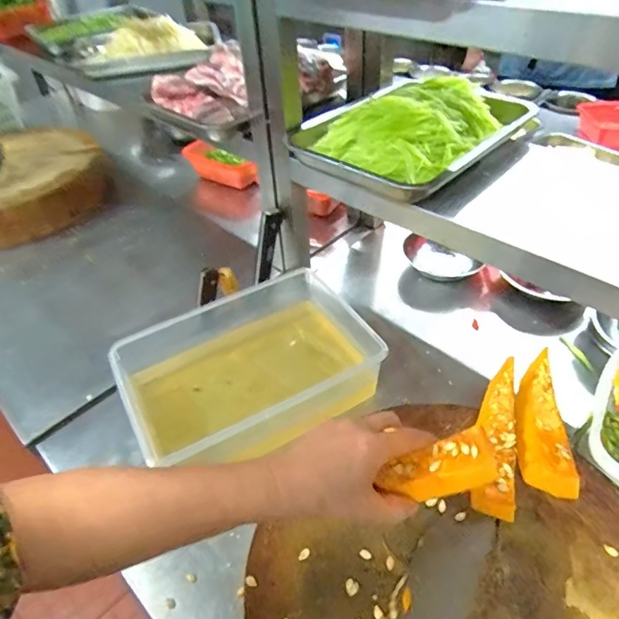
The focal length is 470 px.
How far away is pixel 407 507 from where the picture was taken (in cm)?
38.1

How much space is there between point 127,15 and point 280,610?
1586 millimetres

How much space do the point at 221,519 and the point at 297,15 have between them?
624mm

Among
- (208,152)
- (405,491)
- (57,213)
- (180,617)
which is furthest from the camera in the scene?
(208,152)

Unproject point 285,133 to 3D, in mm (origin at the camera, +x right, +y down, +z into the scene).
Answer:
(-37, -277, 746)

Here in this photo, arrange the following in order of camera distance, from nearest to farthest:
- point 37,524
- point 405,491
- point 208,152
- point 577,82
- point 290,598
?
point 37,524 < point 405,491 < point 290,598 < point 208,152 < point 577,82

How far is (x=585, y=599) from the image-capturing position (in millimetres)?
427

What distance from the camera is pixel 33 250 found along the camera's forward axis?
3.388ft

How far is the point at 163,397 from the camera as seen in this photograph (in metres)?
0.721

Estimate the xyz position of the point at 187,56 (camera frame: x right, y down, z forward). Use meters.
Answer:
(-0.287, -0.597, 1.120)

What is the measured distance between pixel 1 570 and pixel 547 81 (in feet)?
7.273

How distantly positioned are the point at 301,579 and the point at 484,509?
0.192 m

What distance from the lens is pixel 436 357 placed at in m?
0.780

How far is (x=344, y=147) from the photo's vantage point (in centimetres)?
71.2

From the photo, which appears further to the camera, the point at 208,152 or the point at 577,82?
the point at 577,82

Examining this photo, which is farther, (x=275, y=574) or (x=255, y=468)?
(x=275, y=574)

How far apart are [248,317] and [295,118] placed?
0.328 m

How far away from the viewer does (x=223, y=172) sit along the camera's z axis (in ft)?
3.761

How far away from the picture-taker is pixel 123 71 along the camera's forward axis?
3.673 ft

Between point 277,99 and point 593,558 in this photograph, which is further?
point 277,99

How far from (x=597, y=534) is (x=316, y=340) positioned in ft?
1.639

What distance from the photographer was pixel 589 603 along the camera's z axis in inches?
16.74

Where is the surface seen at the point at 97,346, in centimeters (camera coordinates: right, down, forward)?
(-40.0, 7.0, 89.4)
